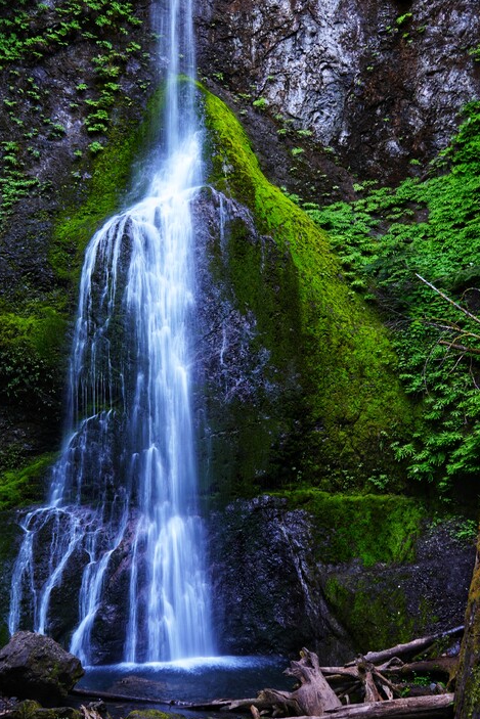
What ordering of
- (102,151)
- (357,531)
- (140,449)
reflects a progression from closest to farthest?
(357,531), (140,449), (102,151)

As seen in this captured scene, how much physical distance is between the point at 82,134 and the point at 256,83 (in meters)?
5.19

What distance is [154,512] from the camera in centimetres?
839

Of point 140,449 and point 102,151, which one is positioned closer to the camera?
point 140,449

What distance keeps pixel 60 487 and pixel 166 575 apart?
2.23 meters

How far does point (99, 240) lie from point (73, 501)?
15.8 ft

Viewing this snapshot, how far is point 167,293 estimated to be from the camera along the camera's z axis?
9.81 metres

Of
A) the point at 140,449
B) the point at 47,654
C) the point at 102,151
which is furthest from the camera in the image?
the point at 102,151

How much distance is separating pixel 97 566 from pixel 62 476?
1.62 metres

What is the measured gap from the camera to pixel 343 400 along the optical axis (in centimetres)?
861

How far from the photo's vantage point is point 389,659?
214 inches

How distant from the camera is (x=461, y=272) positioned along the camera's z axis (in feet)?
28.2

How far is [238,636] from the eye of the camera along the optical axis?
294 inches

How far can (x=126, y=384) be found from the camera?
930cm

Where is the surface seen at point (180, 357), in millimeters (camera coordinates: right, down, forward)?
(-1006, -28, 9290)

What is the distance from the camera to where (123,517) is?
838 cm

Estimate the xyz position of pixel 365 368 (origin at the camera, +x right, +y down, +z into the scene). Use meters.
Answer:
(2.10, 0.16, 8.87)

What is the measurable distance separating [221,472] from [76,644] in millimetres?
3061

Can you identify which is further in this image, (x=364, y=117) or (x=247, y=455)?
(x=364, y=117)

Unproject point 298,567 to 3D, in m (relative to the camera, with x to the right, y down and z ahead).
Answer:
(0.81, 2.86, 7.32)

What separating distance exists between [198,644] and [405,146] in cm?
1200

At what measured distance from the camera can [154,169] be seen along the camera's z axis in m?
12.6

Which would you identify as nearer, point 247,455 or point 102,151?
point 247,455
